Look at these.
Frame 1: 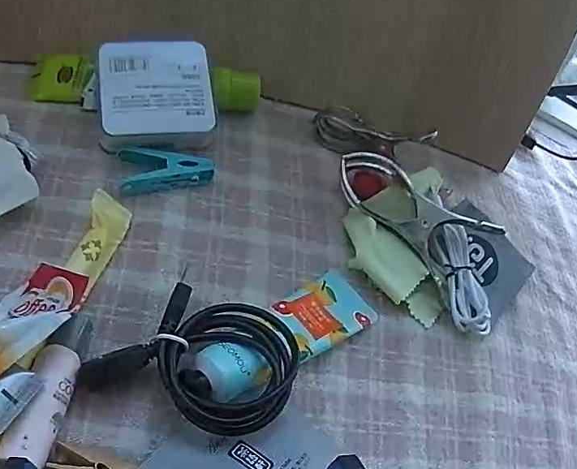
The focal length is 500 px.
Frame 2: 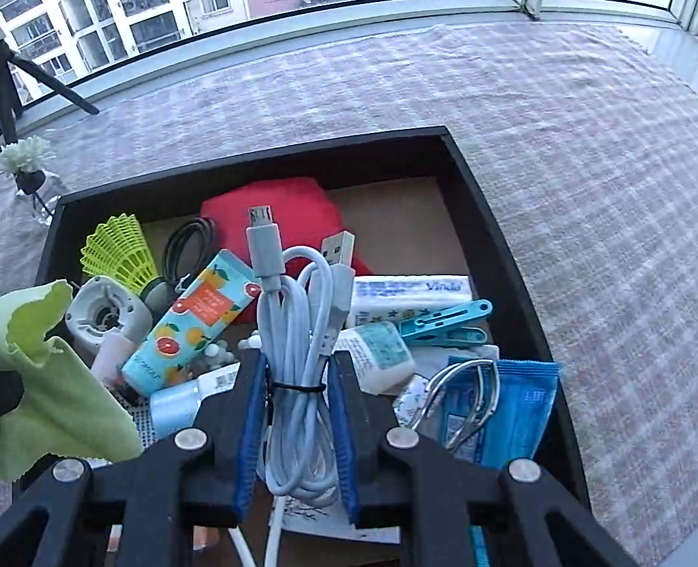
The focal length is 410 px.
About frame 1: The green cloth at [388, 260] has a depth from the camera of 278 mm.
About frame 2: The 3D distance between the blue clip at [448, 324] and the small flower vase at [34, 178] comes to 377 mm.
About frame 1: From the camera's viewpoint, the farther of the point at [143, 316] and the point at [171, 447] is the point at [143, 316].
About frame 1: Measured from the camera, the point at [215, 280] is 247 mm away.
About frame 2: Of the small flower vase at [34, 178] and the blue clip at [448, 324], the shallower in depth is the blue clip.
